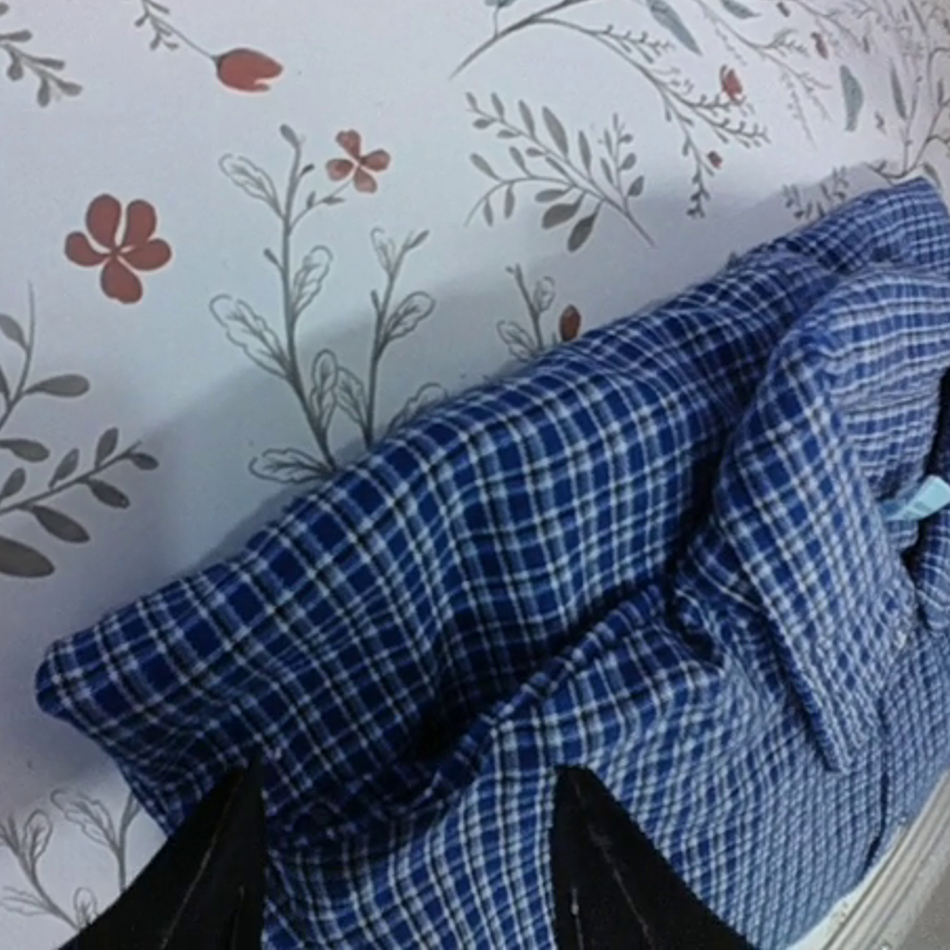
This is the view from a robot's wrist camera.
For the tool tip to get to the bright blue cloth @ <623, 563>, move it 3.8cm to the right, 1.5cm up and 3.8cm forward.
